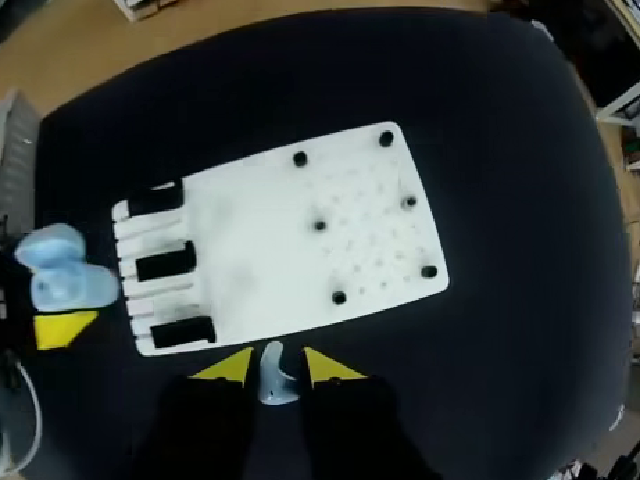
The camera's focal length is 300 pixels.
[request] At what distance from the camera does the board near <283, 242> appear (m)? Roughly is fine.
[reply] 0.25 m
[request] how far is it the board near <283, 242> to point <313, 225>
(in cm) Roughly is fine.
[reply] 3 cm
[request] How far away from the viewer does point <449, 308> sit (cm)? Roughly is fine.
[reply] 24 cm
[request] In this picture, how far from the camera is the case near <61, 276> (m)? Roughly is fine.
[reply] 0.10 m
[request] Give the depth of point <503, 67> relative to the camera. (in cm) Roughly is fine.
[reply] 28 cm
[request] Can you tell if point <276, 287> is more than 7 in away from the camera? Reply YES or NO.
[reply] YES
